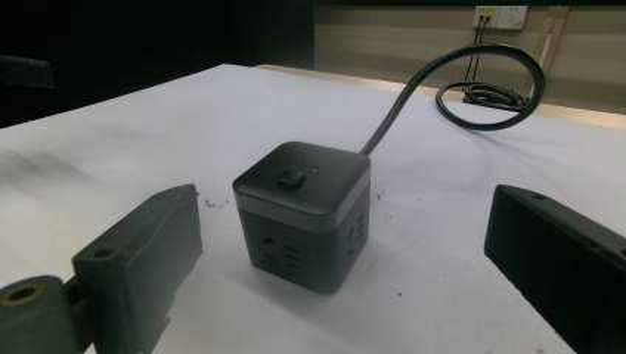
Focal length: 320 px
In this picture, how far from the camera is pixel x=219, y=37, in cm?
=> 99.7 centimetres
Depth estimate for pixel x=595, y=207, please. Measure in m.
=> 0.214 metres
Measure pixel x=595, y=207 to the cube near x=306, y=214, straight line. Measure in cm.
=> 20.5 centimetres
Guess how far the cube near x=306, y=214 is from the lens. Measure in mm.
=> 144 millimetres
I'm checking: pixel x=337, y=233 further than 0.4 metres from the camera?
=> no
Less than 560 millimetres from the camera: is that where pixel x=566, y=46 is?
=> no
